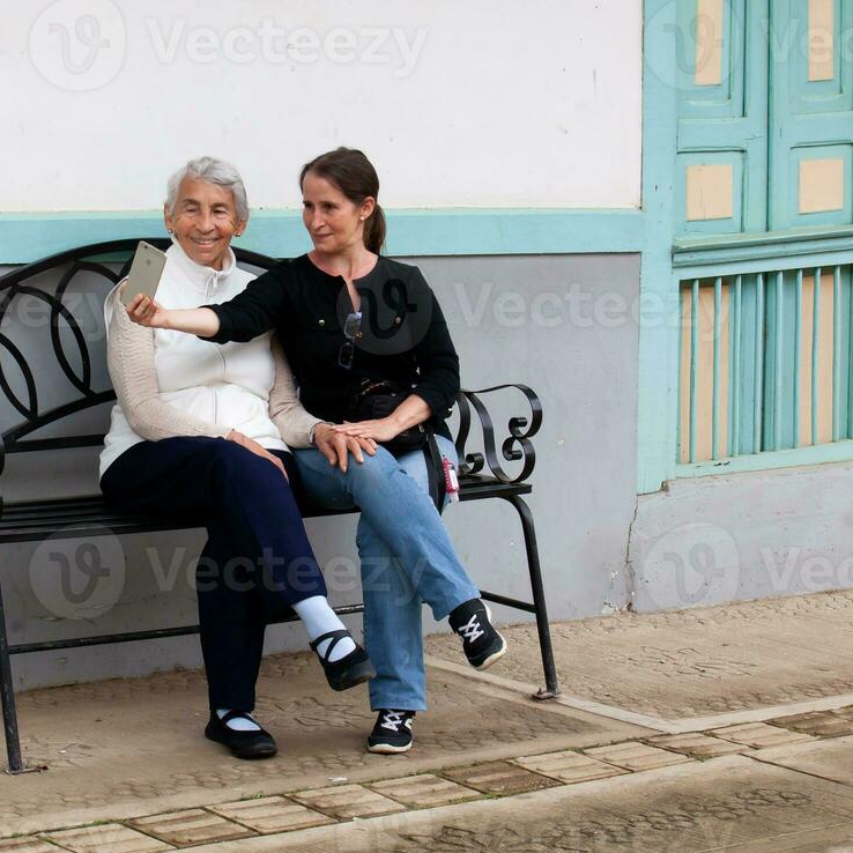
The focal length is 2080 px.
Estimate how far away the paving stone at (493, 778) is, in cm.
518.0
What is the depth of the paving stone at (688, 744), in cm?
549.2
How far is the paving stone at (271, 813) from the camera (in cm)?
486.7
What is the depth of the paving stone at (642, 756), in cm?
538.7
